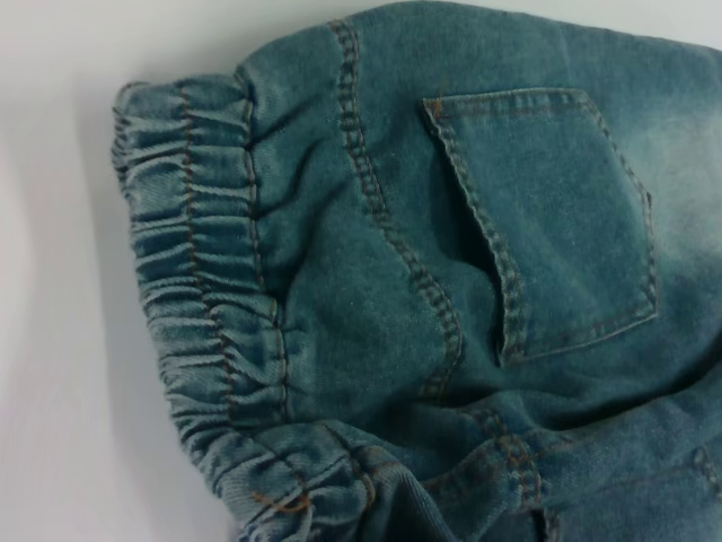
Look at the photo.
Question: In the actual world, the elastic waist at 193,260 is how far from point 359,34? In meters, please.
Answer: approximately 0.105 m

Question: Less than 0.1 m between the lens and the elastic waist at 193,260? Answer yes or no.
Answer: no

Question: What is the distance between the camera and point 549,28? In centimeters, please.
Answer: approximately 32.2 cm

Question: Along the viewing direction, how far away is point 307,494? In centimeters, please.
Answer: approximately 18.3 cm

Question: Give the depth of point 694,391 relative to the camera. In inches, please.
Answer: approximately 10.8 in

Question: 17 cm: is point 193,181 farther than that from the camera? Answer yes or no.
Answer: yes

